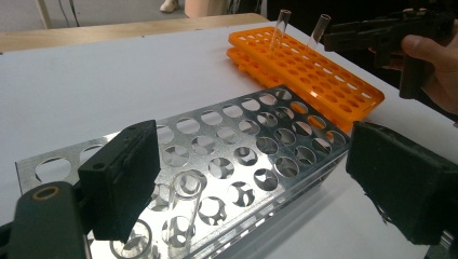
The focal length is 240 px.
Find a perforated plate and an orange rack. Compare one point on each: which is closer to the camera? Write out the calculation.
Perforated plate: pixel (261, 147), depth ≈ 19.0 cm
Orange rack: pixel (292, 66), depth ≈ 35.9 cm
Compare the depths: 19.0 < 35.9
Closer: perforated plate
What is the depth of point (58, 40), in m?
0.394
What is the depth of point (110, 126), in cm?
26.7
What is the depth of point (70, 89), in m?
0.296
